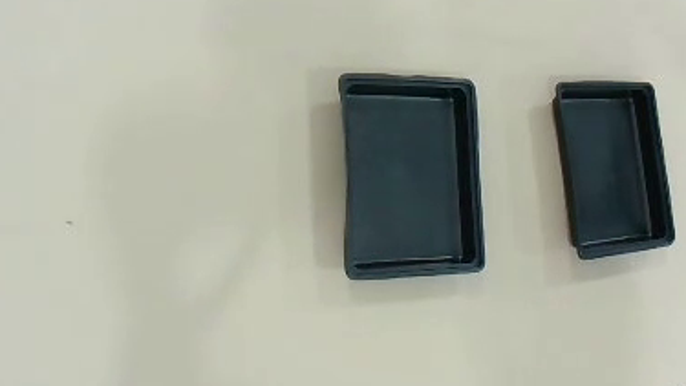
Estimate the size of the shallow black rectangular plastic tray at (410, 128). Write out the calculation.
True span: about 18.9 cm
Edge pixels: (408, 77), (414, 275)
Apparent span = sqrt((414 - 408)^2 + (275 - 77)^2) = 198 px
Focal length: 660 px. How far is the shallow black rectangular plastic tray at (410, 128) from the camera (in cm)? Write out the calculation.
Depth = focal length * true span / apparent span = 660 * 18.9 / 198 = 63.0 cm
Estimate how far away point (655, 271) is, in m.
0.740
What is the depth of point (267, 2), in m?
0.602
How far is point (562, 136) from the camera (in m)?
0.677
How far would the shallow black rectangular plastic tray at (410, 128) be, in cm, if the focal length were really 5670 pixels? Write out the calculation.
Depth = focal length * true span / apparent span = 5670 * 18.9 / 198 = 541.2 cm
